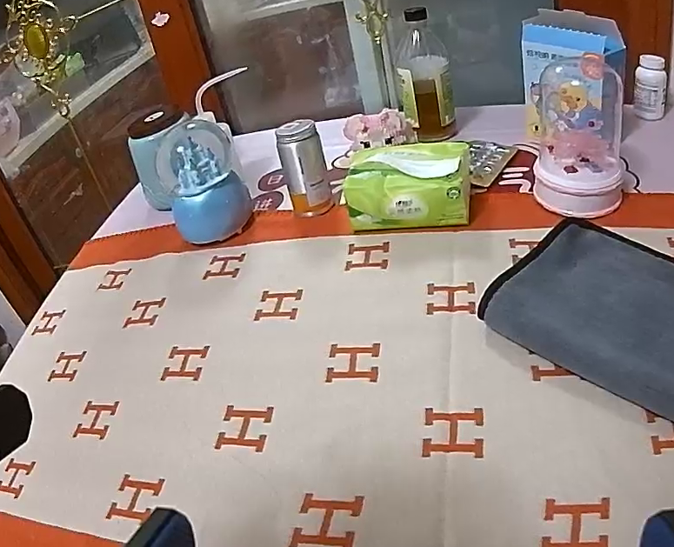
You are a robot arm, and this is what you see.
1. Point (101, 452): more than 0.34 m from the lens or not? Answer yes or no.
yes
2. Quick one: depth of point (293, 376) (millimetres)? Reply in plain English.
Point (293, 376) appears at a camera distance of 470 mm.
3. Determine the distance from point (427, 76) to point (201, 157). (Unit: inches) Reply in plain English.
From point (427, 76) to point (201, 157) it is 12.8 in.
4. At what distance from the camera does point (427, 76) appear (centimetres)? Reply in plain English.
Point (427, 76) has a depth from the camera of 71.0 cm.
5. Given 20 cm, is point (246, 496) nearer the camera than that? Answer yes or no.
no
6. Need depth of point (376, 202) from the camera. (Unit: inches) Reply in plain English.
The distance between the lens and point (376, 202) is 23.1 in.
